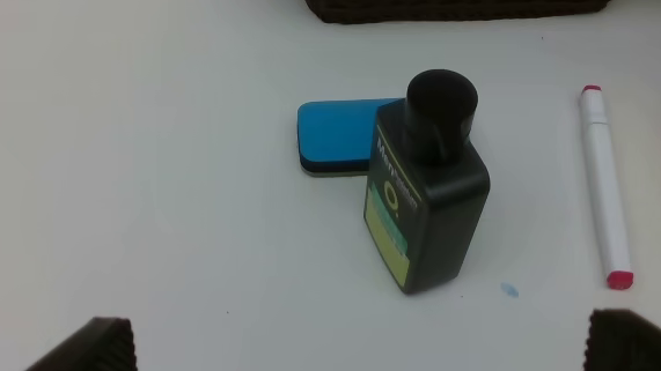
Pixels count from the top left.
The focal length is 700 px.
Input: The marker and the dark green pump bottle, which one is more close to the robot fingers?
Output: dark green pump bottle
